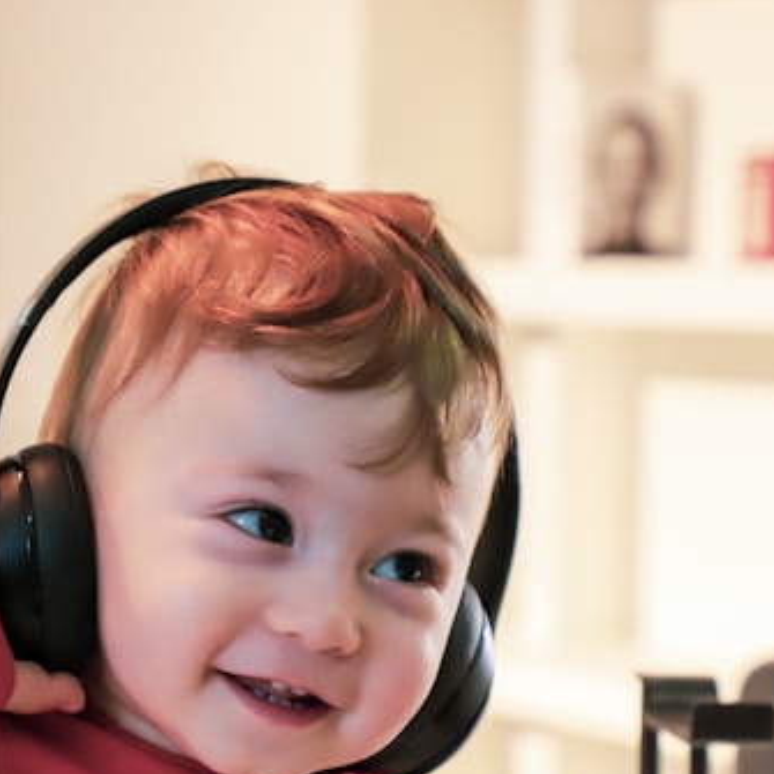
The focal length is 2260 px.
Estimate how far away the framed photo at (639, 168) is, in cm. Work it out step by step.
Edge pixels: (644, 81), (635, 256)
True size ~ 20.0 cm
Apparent size = sqrt((644 - 635)**2 + (256 - 81)**2) = 175 px
Depth = focal length * true size / apparent size = 2260 * 20.0 / 175 = 258.3 cm
